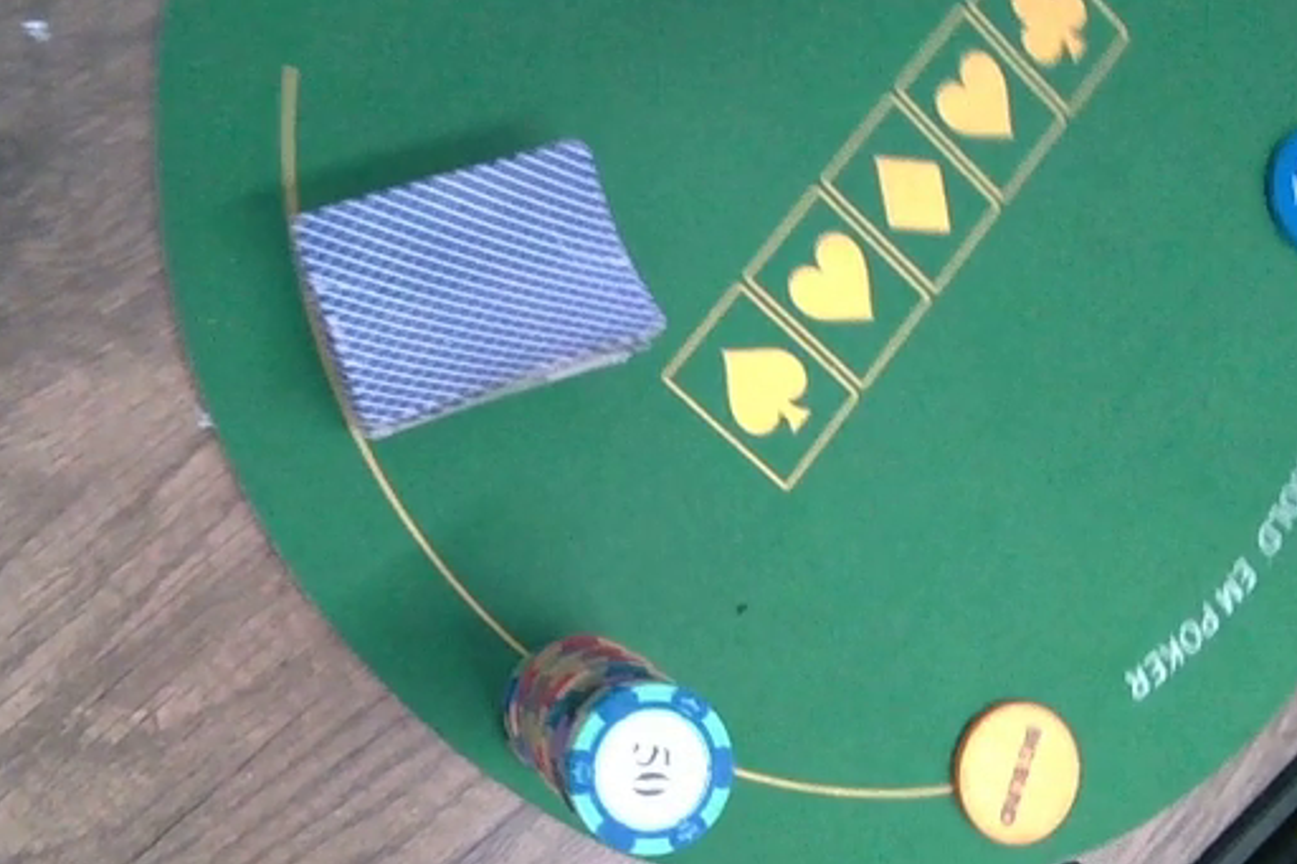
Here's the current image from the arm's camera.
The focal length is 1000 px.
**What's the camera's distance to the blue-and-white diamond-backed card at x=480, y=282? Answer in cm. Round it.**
28 cm.

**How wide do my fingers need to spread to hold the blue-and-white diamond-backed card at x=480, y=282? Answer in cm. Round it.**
6 cm.

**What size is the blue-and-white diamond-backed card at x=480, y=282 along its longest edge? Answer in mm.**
87 mm.

